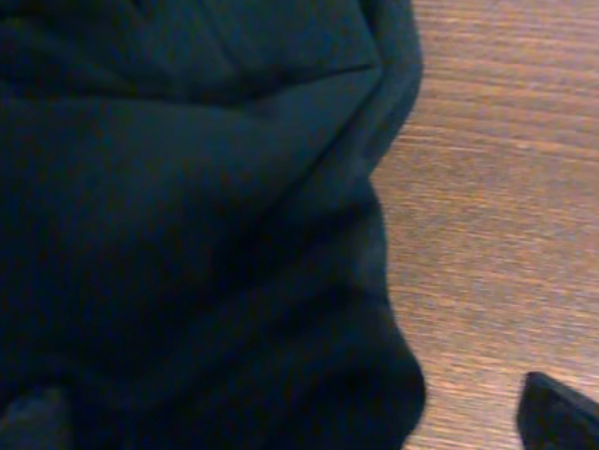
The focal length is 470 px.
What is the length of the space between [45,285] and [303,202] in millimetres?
91

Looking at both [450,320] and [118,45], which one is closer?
[450,320]

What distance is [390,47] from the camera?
0.179m

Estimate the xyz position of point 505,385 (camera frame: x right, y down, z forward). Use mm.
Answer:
(67, 52, 152)

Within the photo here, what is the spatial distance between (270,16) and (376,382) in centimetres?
14.1

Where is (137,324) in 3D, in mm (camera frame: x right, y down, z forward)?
(-54, 33, 157)

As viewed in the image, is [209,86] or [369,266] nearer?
[369,266]

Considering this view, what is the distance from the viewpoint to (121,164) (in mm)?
167

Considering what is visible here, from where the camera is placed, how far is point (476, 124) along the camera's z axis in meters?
0.175

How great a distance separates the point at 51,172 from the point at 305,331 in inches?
4.08

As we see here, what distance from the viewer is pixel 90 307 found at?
15.6 cm

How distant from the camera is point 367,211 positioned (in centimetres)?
16.7

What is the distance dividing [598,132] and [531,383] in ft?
0.390

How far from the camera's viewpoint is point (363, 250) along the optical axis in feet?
0.532

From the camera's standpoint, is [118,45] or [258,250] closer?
[258,250]

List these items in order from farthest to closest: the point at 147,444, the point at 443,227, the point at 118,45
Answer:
the point at 118,45
the point at 443,227
the point at 147,444

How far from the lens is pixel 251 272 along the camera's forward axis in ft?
0.532

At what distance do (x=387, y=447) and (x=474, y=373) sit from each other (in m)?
0.037

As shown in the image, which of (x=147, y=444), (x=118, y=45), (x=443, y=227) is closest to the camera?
(x=147, y=444)

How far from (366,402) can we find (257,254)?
6.1 centimetres

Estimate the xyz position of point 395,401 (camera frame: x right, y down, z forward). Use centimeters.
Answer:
(3.0, 5.6, 14.9)

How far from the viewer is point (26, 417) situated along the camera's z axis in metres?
0.079

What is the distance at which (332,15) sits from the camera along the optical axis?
0.181 metres
